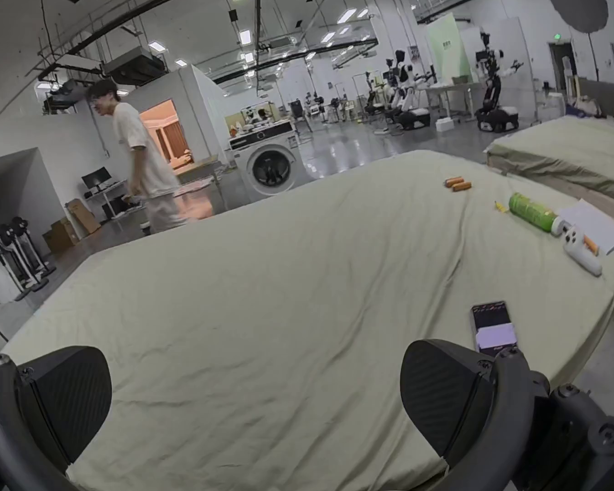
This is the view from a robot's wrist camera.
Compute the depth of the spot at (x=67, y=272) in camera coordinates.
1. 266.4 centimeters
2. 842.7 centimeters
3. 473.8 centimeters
1.
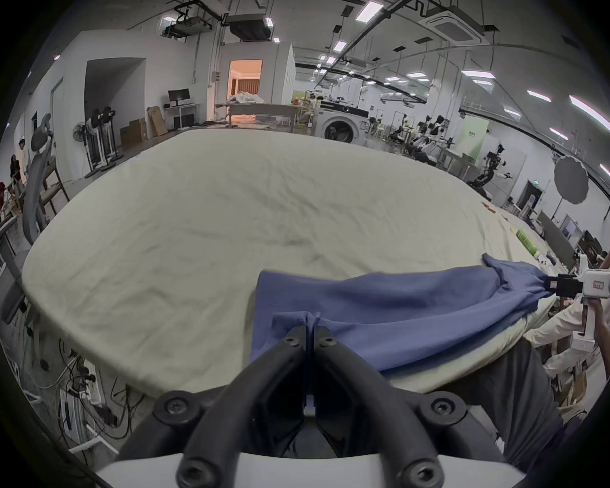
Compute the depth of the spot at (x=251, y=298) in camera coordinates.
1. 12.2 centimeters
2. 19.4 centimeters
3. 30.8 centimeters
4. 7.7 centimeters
2.
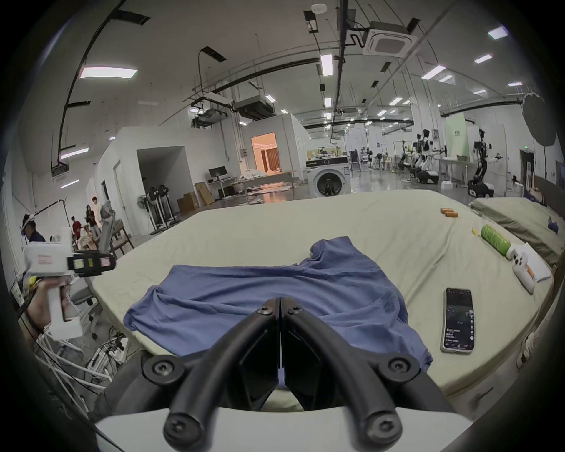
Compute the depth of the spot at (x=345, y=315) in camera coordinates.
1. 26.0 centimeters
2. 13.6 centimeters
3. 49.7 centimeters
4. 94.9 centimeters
1.
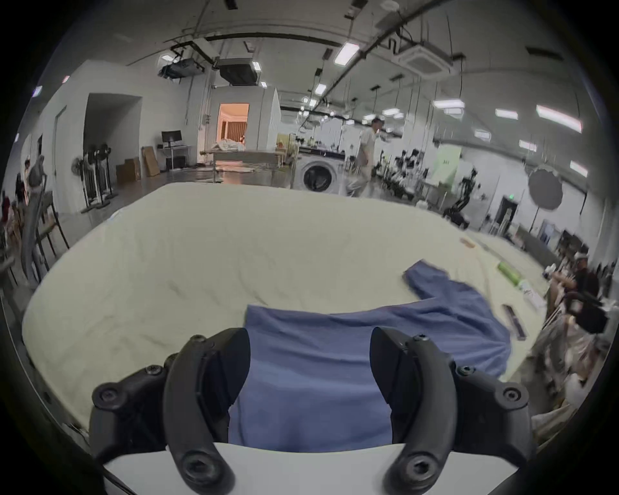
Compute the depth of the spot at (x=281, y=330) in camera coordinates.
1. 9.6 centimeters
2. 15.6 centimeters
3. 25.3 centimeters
3.
